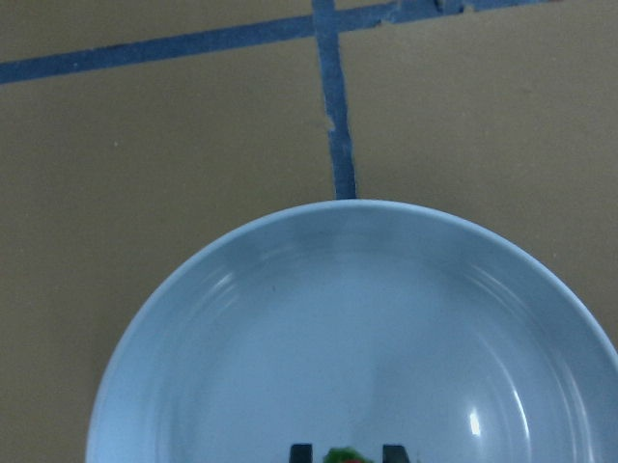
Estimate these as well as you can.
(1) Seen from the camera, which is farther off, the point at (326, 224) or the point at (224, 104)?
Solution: point at (224, 104)
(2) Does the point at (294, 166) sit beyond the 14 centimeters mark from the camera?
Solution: yes
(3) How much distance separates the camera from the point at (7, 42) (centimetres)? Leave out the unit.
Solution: 20.2
